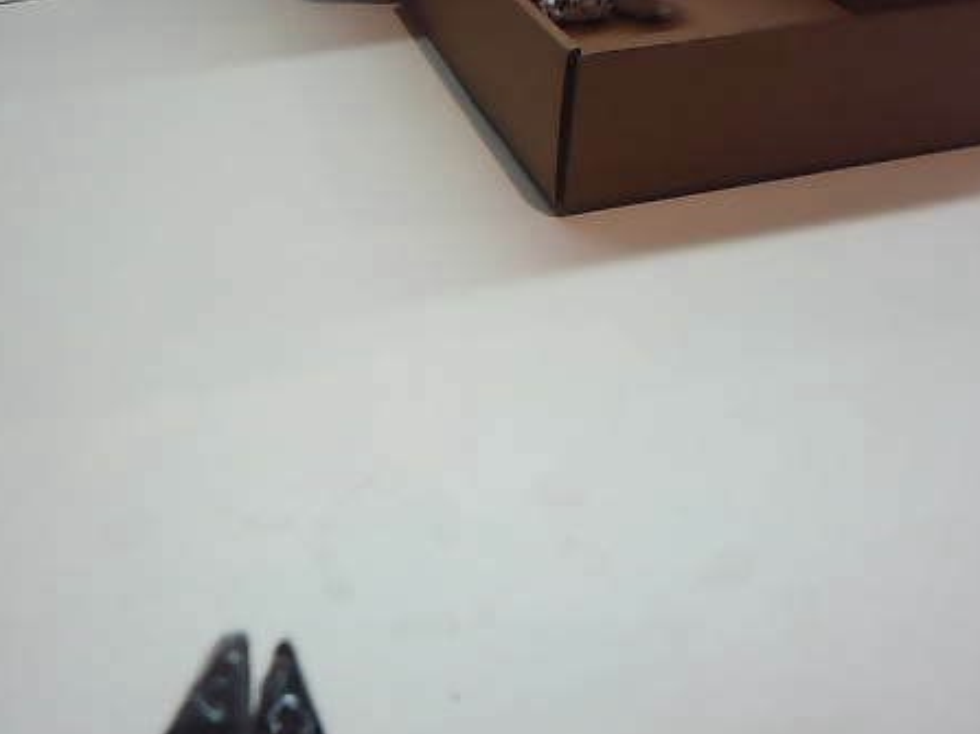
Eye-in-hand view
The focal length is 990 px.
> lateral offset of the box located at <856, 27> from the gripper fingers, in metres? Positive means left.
-0.177
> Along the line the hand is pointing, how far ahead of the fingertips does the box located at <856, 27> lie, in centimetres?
27.7
